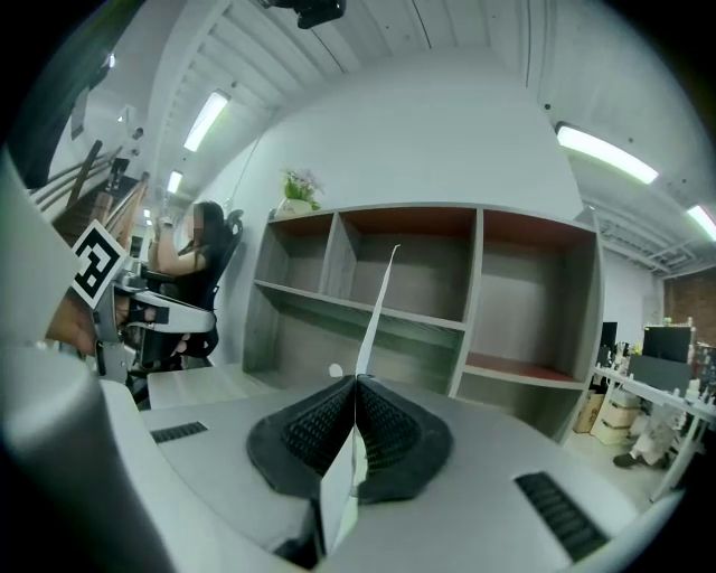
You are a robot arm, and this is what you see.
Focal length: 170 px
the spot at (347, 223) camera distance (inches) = 16.9
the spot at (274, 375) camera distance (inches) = 22.6
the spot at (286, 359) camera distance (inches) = 23.1
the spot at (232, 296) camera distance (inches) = 34.7
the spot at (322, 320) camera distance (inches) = 20.9
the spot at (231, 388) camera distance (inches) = 15.8
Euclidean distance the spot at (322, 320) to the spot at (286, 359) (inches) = 9.2
